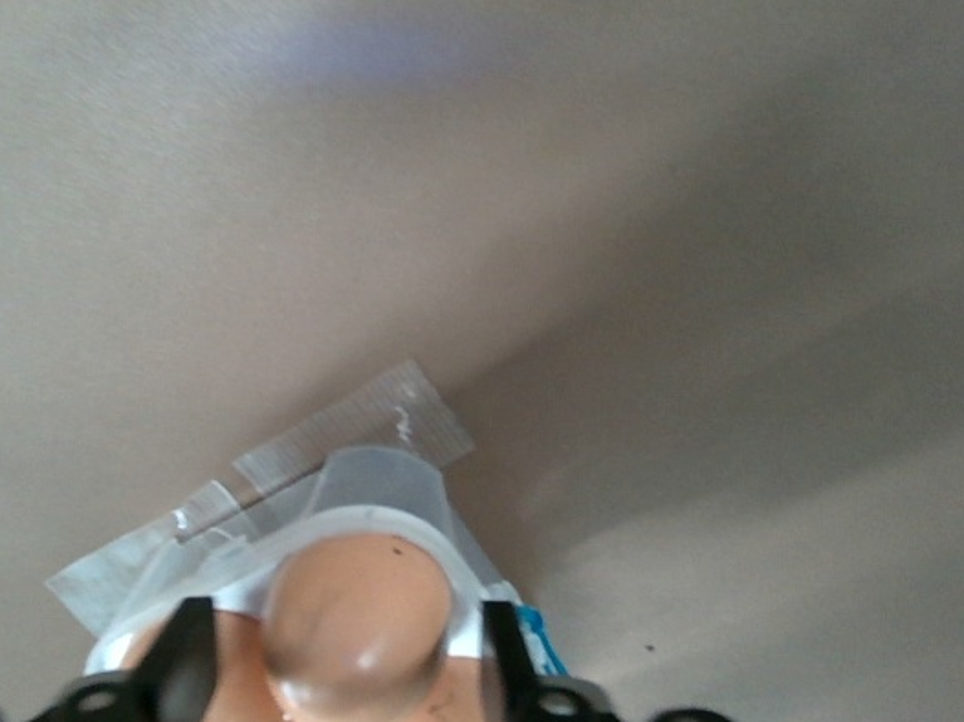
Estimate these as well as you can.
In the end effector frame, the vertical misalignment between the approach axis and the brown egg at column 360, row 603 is 0.014 m up.
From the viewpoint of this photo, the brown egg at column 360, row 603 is 0.149 m away.
